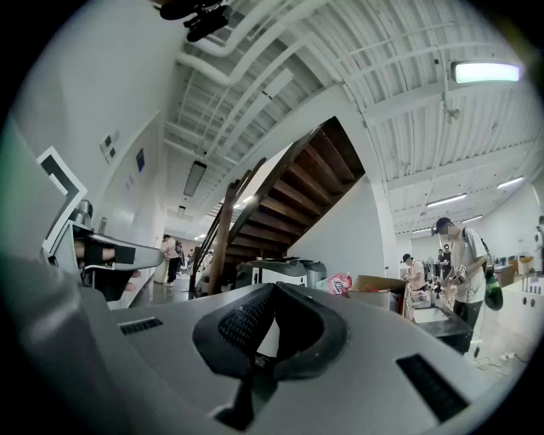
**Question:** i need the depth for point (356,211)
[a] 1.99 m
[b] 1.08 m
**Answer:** [a]

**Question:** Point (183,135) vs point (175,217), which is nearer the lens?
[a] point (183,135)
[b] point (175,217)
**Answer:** [a]

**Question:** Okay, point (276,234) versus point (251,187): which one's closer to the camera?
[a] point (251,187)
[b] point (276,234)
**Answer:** [a]

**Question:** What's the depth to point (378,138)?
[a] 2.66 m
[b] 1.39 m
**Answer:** [b]

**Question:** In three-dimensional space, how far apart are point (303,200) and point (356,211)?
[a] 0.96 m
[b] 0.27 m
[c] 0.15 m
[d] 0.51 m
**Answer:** [a]

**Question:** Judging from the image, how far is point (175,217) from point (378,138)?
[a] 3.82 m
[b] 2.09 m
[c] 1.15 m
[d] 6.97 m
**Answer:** [d]

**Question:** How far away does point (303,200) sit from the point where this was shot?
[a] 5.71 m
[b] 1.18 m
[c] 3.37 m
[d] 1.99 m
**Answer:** [d]

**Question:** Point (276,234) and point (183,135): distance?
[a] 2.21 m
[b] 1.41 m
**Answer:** [a]

